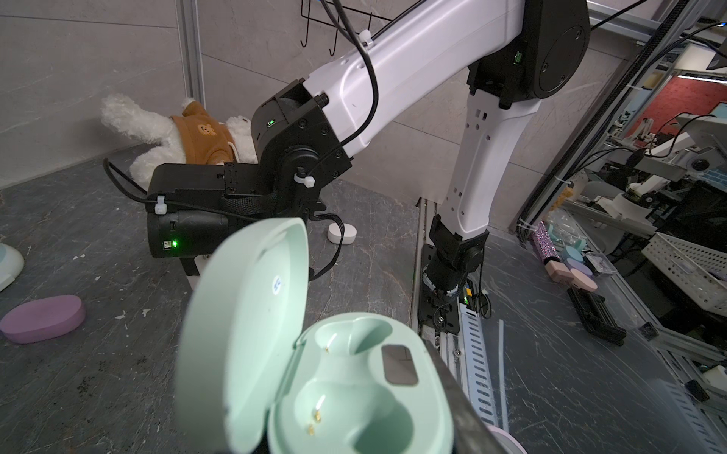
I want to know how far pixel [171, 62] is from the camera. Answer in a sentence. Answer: It's about 0.67 m away.
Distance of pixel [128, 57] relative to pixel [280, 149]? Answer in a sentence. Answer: My estimate is 0.67 m.
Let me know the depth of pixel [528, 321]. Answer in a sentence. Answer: Pixel [528, 321] sits about 0.49 m away.
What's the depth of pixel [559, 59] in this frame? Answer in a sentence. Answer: It's roughly 0.24 m from the lens.
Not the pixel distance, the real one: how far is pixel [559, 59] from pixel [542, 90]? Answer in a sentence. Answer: It's about 0.03 m.
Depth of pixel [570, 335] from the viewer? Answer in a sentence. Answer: Pixel [570, 335] sits about 0.49 m away.
